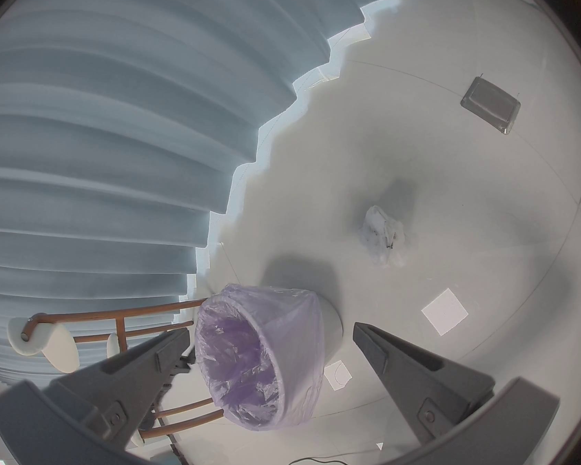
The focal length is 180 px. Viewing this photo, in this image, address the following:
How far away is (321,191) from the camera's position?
422 mm

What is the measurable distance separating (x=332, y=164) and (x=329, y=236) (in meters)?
0.172

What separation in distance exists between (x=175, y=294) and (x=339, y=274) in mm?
844

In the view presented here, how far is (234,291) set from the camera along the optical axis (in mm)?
255

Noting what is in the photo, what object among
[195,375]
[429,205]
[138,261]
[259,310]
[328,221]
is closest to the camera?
[259,310]

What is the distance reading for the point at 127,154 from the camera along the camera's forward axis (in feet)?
1.149

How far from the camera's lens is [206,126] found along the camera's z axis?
0.415 meters

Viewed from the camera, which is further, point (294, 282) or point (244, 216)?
point (244, 216)

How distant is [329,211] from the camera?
40.6cm

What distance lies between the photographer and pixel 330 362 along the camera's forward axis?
1.175 ft

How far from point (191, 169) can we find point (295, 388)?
618 mm

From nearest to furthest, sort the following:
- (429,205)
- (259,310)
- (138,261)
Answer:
(259,310), (429,205), (138,261)

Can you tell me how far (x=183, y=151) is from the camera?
1.530ft

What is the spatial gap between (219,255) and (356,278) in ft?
1.732

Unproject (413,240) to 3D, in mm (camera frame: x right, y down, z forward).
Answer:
(226, 12, 294)

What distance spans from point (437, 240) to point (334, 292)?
0.233 m

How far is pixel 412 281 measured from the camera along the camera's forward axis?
288 mm

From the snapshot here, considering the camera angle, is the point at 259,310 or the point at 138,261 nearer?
the point at 259,310

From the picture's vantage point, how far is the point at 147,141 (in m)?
0.380

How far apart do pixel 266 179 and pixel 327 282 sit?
352mm

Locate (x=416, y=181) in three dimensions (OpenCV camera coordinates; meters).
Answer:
(0.238, -0.098, 0.293)

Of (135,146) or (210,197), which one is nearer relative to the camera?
(135,146)

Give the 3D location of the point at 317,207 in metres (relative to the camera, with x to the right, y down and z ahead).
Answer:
(0.064, -0.061, 0.427)
